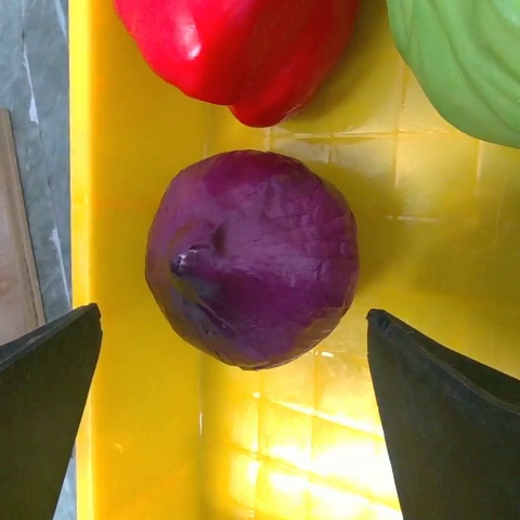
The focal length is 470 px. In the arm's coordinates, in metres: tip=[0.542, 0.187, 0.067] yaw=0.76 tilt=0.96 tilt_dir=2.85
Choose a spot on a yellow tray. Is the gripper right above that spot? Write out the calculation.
Yellow tray: pixel (212, 441)
Where the gripper would land: (230, 316)
Error right in the picture ~ -0.047 m
Error up in the picture ~ -0.073 m
Picture right, in the arm's axes = (cos(yaw), sin(yaw)) = (cos(0.76), sin(0.76)) = (0.725, 0.689)
Picture up, in the arm's axes = (-sin(yaw), cos(yaw)) = (-0.689, 0.725)
Move = error right * picture right + error up * picture up = -0.047 * (0.725, 0.689) + (-0.073) * (-0.689, 0.725) = (0.016, -0.085) m
New position = tip + move = (0.542, 0.187) + (0.016, -0.085) = (0.558, 0.102) m
Length of the move = sqrt(0.016**2 + (-0.085)**2) = 0.086 m
Lined up (within 0.02 m)? 0.086 >= 0.02, so no
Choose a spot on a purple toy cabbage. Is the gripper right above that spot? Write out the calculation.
Purple toy cabbage: pixel (251, 259)
Where the gripper would land: (230, 316)
Error right in the picture ~ 0.012 m
Error up in the picture ~ 0.019 m
Picture right, in the arm's axes = (cos(yaw), sin(yaw)) = (cos(0.76), sin(0.76)) = (0.725, 0.689)
Picture up, in the arm's axes = (-sin(yaw), cos(yaw)) = (-0.689, 0.725)
Move = error right * picture right + error up * picture up = 0.012 * (0.725, 0.689) + 0.019 * (-0.689, 0.725) = (-0.004, 0.022) m
New position = tip + move = (0.542, 0.187) + (-0.004, 0.022) = (0.538, 0.209) m
Length of the move = sqrt((-0.004)**2 + 0.022**2) = 0.022 m
Lined up (within 0.02 m)? 0.022 >= 0.02, so no
